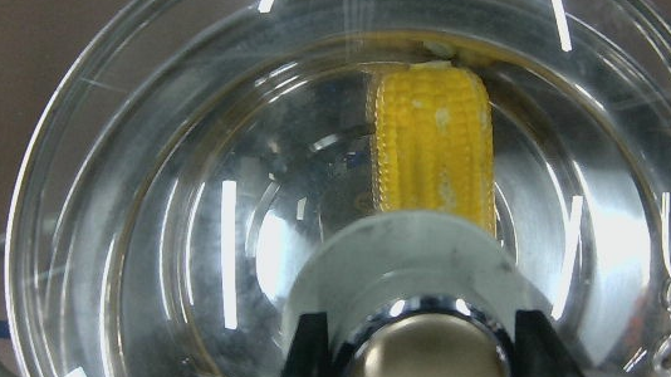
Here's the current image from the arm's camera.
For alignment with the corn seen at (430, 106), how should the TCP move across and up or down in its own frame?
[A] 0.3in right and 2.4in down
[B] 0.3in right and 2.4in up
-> [B]
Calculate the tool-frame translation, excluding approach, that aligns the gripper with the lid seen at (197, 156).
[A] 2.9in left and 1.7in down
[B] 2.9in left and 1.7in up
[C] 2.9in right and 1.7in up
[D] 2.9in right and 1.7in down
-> [B]
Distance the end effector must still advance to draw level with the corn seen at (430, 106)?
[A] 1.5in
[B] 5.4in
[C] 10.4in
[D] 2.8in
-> [D]
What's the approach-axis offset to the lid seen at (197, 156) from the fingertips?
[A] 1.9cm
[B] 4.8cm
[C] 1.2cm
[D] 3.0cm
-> [B]
